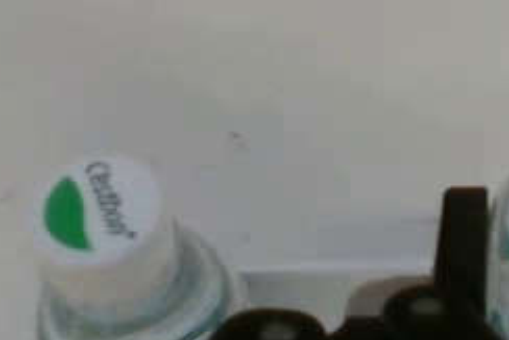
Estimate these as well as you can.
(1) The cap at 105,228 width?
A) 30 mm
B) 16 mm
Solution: A)
